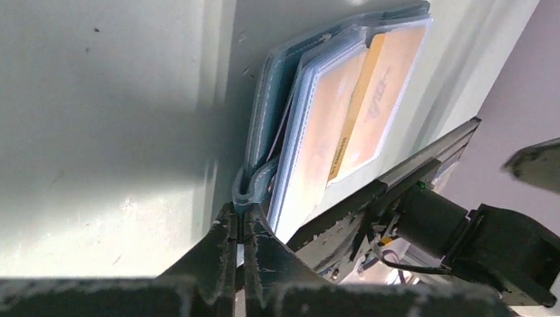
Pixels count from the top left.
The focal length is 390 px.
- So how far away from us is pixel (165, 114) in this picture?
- 4.6 in
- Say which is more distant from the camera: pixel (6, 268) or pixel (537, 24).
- pixel (537, 24)
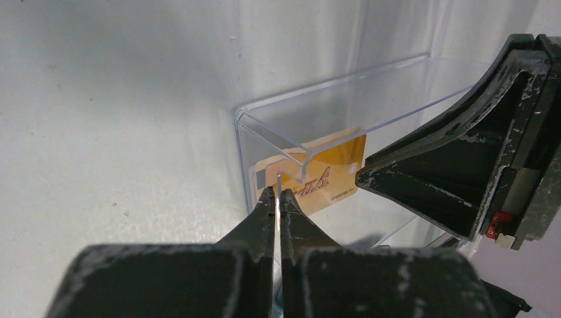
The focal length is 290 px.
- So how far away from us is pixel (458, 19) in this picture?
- 9.8 in
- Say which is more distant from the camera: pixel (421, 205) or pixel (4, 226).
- pixel (421, 205)
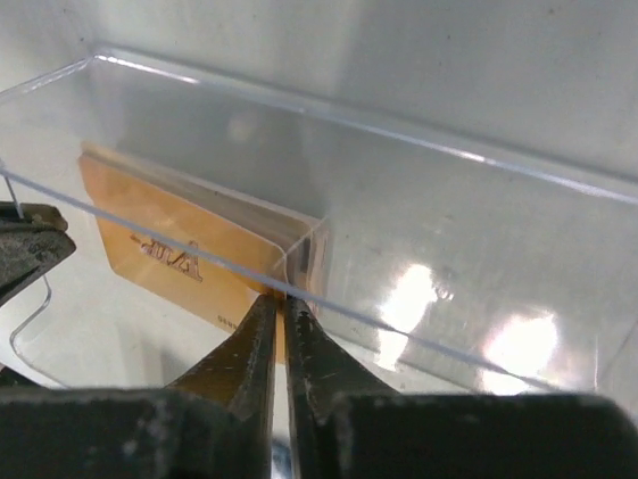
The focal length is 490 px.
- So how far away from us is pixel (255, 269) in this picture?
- 5.7 in
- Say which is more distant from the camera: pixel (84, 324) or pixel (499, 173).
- pixel (84, 324)
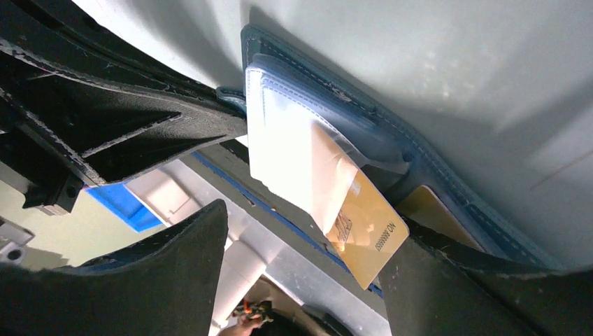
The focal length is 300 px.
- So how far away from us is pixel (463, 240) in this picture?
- 3.9 in
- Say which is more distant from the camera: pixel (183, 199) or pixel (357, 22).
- pixel (183, 199)
